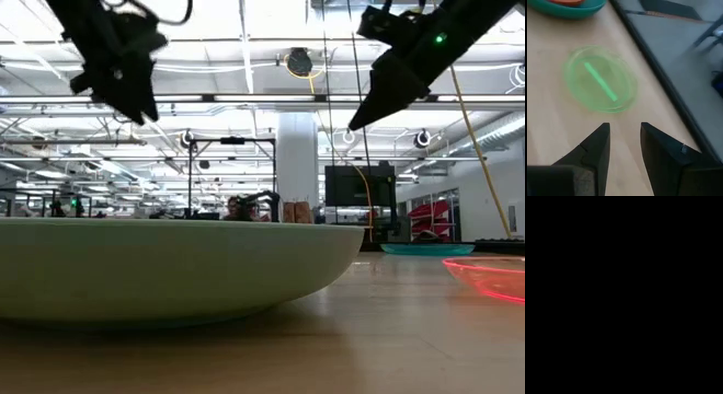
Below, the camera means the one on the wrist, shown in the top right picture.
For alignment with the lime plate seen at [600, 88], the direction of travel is left.
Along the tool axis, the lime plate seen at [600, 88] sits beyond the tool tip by 23 centimeters.
